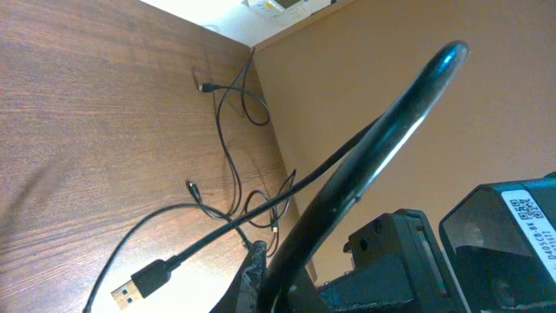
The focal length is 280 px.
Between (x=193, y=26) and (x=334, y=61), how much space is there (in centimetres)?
41.3

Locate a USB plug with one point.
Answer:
[141, 284]

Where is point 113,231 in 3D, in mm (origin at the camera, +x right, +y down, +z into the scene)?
(-239, 108, 405)

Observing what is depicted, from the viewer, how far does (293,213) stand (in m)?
0.898

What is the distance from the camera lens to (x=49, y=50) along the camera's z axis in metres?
0.394

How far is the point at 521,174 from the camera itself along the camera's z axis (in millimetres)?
677

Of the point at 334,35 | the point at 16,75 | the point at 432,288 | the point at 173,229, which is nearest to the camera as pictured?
the point at 432,288

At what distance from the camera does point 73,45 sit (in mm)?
425

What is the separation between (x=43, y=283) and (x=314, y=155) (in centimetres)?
71.2

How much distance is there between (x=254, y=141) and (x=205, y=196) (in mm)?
270

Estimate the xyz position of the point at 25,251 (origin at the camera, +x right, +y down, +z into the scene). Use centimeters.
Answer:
(-28.6, 10.7, 31.6)

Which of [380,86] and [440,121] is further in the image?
[380,86]

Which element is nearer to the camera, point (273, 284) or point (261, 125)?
point (273, 284)

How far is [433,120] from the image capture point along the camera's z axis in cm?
75.0

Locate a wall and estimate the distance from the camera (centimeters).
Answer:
[261,36], 89.7 centimeters

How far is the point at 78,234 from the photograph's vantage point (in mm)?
366

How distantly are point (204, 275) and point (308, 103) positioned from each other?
58.6cm

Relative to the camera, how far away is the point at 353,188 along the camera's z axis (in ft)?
0.204

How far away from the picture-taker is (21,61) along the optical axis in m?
0.362
